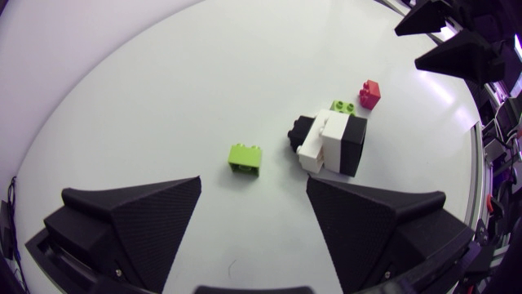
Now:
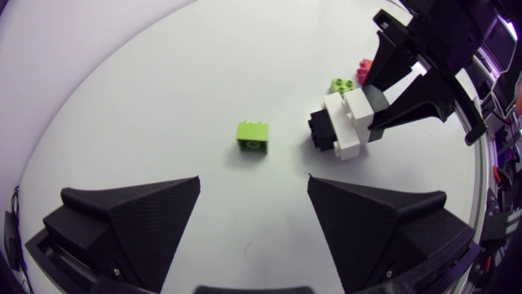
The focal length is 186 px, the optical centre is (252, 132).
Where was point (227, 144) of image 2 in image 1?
[221, 162]
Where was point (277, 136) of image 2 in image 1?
[270, 157]
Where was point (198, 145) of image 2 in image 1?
[192, 161]
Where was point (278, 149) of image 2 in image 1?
[270, 172]
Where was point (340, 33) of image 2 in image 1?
[347, 48]
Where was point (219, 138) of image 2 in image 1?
[213, 155]
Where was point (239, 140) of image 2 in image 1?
[231, 164]
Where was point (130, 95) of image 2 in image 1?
[130, 99]
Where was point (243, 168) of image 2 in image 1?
[235, 188]
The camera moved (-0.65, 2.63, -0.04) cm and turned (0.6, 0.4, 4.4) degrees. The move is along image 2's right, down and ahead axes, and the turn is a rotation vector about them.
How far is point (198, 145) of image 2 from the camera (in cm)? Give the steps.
Same point in image 1: (192, 161)
Lens distortion: small
Without the rotation = (192, 161) rotated by (-0.6, -0.4, -4.4) degrees = (193, 168)
Shift in y = 168 − 145 = 23 px
Pixels from centre = 168 − 132 = 36 px
Depth = (focal length × move down − pixels from centre × move ahead) / shift = (186 × 2.63 − 36 × (-0.04)) / 23 = (489.18 − (-1.44)) / 23 = 490.62 / 23 = 21.3 cm
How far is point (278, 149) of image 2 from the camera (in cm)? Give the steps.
Same point in image 1: (270, 172)
Lens distortion: small
Without the rotation = (270, 172) rotated by (-0.6, -0.4, -4.4) degrees = (272, 173)
Shift in y = 173 − 149 = 24 px
Pixels from centre = 173 − 132 = 41 px
Depth = (focal length × move down − pixels from centre × move ahead) / shift = (186 × 2.63 − 41 × (-0.04)) / 24 = (489.18 − (-1.64)) / 24 = 490.82 / 24 = 20.5 cm
